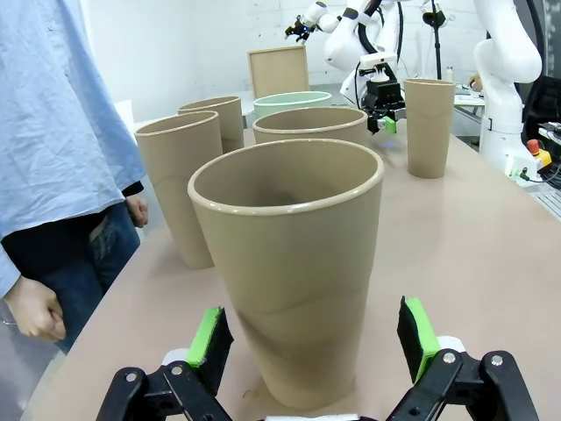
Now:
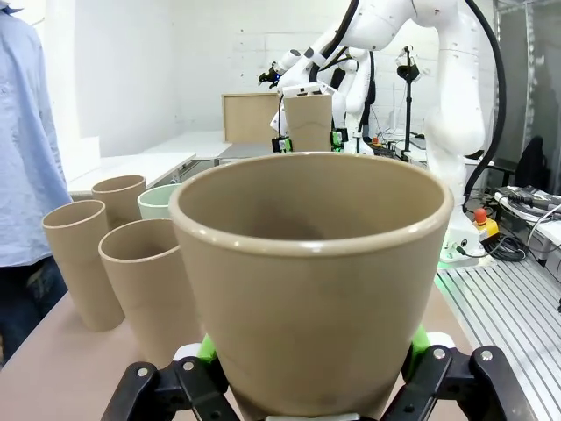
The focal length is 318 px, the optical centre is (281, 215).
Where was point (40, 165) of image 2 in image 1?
[97, 106]
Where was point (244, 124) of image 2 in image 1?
[274, 80]
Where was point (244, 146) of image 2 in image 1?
hidden
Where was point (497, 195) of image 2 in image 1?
[541, 130]
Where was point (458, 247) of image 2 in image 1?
[522, 174]
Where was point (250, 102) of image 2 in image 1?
[277, 57]
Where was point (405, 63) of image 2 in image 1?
[430, 10]
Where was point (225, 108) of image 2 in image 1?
[252, 65]
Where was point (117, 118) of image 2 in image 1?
[141, 87]
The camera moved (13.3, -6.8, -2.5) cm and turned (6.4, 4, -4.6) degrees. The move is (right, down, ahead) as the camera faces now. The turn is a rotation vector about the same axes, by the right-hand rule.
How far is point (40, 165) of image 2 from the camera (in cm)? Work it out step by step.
In image 1: (97, 106)
Lens distortion: too large to triangulate
Depth by eye: about 50.1 cm
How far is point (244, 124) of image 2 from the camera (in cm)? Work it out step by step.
In image 1: (274, 80)
Lens distortion: too large to triangulate
Depth by eye: about 226.8 cm
